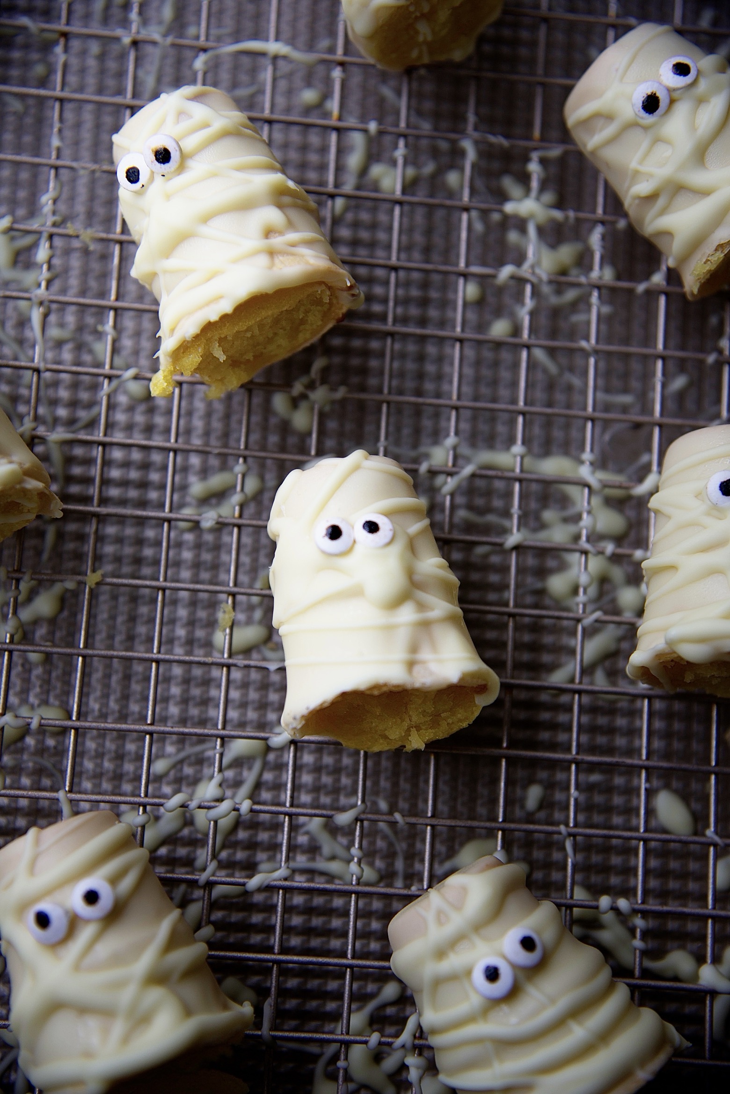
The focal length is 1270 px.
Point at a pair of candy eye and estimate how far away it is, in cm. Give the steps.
Position in the image: (81, 904)
Edge pixels: (31, 932), (112, 888)
Size in the image = √((112 - 31)² + (932 - 888)²) = 92 px
True size ≈ 1.6 cm
Depth = focal length × true size / size in the image = 1270 × 1.6 / 92 = 22.1 cm
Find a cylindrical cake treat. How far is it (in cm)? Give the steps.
Position in the image: (223, 242)
Edge pixels: (166, 95), (271, 362)
Size in the image = √((271 - 166)² + (362 - 95)²) = 287 px
True size ≈ 5.3 cm
Depth = focal length × true size / size in the image = 1270 × 5.3 / 287 = 23.5 cm
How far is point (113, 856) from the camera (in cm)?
23.0
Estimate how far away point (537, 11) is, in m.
0.27
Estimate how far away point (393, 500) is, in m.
0.23
